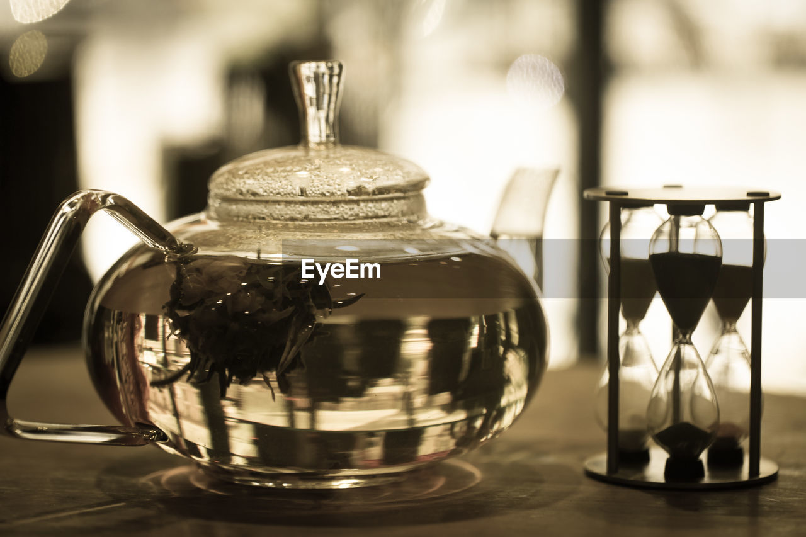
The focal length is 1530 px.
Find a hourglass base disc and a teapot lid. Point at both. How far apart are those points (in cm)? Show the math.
Hourglass base disc: pixel (660, 481), depth ≈ 49.1 cm
Teapot lid: pixel (317, 167), depth ≈ 48.0 cm
Offset across the image ≈ 14.8 cm
Depth offset = 49.1 − 48.0 = 1.1 cm
Total distance = √(offset across the image² + depth offset²) = √(14.8² + 1.1²) = 14.8 cm
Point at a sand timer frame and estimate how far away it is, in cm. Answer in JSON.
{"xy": [658, 457], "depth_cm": 52.0}
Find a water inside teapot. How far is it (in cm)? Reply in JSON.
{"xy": [336, 375], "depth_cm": 44.4}
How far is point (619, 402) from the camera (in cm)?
50.6
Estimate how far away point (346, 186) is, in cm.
47.4
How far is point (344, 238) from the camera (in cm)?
46.6
